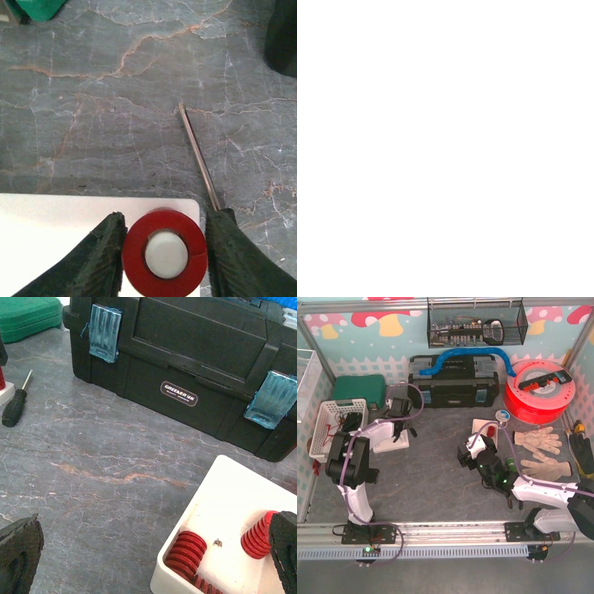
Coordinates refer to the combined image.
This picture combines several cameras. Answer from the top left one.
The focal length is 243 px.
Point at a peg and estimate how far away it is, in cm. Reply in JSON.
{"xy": [165, 255], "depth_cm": 7.4}
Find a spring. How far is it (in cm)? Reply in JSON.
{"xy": [133, 254], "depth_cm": 7.5}
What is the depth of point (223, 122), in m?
0.165
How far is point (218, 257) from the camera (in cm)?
7.3
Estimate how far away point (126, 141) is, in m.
0.162
